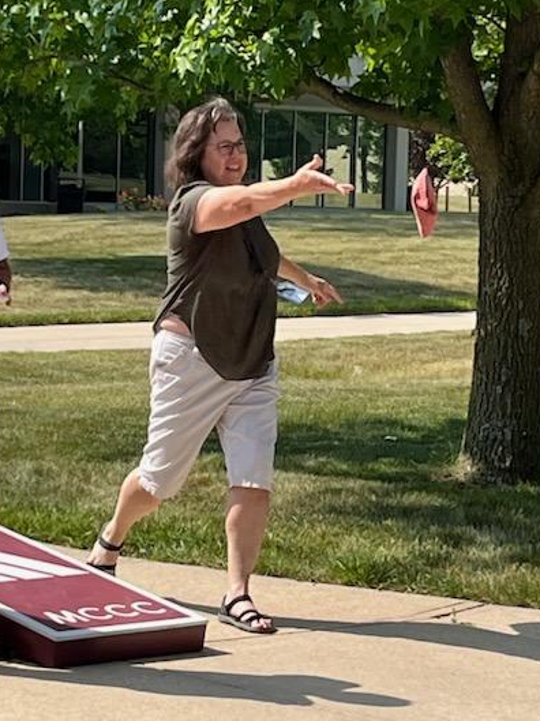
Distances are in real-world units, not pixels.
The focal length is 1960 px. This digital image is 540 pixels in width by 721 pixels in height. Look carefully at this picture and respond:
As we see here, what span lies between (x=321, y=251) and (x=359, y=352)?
1447 centimetres

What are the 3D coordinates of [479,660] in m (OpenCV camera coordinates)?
(0.75, 1.07, 6.98)

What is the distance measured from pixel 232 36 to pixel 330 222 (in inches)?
1262

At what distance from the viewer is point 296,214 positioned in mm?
45488

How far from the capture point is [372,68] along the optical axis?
12.0 m

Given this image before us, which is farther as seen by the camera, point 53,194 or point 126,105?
point 53,194

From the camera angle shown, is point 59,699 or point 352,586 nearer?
point 59,699

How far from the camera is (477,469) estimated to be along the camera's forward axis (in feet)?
37.3

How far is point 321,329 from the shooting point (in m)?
24.2

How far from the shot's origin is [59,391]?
55.1 feet

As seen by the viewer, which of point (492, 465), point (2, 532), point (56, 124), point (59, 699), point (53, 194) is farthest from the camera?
point (53, 194)

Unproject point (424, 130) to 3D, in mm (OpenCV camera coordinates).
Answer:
(925, -1378, 11784)

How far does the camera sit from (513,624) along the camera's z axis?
25.1 feet

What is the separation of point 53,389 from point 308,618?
965 cm

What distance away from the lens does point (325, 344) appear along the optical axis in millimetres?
21873

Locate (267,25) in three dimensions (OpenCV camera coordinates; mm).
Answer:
(-11, -1678, 9847)

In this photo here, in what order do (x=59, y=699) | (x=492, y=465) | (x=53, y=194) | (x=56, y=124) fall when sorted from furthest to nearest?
(x=53, y=194) > (x=56, y=124) > (x=492, y=465) > (x=59, y=699)

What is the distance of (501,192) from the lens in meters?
11.1

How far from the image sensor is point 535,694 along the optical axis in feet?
21.2

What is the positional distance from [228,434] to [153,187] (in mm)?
42880

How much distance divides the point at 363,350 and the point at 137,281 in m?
9.59

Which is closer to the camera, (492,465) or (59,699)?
(59,699)

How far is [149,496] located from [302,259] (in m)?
27.1
